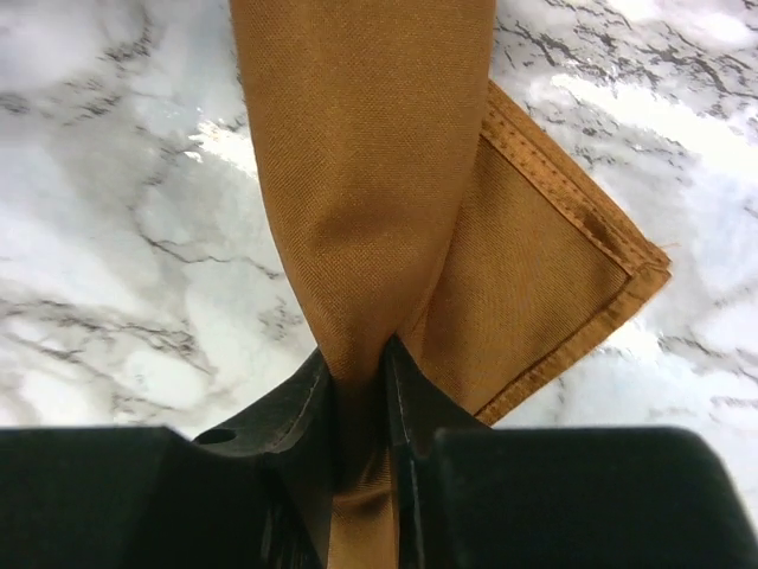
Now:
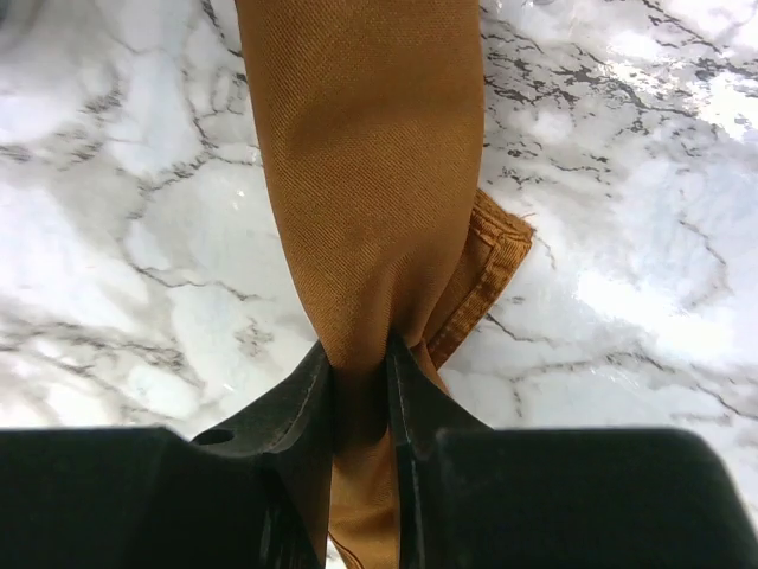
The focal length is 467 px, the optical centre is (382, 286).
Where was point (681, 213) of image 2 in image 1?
[748, 201]
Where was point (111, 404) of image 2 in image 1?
[101, 394]
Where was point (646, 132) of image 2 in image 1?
[723, 116]
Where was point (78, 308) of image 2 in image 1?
[71, 285]
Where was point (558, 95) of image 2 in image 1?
[641, 74]
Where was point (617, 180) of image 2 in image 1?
[689, 165]
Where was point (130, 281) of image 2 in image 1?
[139, 255]
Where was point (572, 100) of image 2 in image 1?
[655, 80]
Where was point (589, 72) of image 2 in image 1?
[675, 53]
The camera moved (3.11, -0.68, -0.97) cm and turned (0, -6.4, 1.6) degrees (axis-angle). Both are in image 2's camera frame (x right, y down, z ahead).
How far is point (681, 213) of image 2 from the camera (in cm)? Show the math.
Same point in image 1: (748, 201)
Lens distortion: small
Without the rotation = (748, 201) rotated by (0, 6.4, -1.6) degrees = (838, 180)
Shift in x = 838 - 681 = 157 px
Pixels from centre = 838 - 382 = 456 px
Depth = (focal length · move right - pixels from centre · move ahead) / shift = (467 · 3.11 - 456 · (-0.97)) / 157 = (1452.37 - (-442.32)) / 157 = 1894.69 / 157 = 12.1 cm
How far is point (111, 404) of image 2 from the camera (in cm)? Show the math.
Same point in image 1: (101, 394)
Lens distortion: small
Without the rotation = (101, 394) rotated by (0, 6.4, -1.6) degrees = (171, 394)
Shift in x = 171 - 111 = 60 px
Pixels from centre = 171 - 382 = -211 px
Depth = (focal length · move right - pixels from centre · move ahead) / shift = (467 · 3.11 - (-211) · (-0.97)) / 60 = (1452.37 - 204.67) / 60 = 1247.7 / 60 = 20.8 cm
